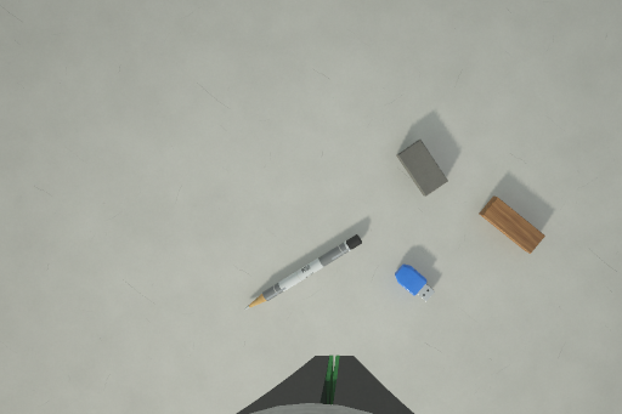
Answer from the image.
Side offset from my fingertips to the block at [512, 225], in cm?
Right by 14.1 centimetres
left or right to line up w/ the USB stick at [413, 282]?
Right
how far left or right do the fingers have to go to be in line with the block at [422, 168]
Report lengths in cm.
Right by 6.2 centimetres
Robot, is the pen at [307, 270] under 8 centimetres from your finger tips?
No
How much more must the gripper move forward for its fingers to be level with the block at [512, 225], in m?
0.186 metres
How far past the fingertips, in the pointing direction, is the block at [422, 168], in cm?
18.2 centimetres
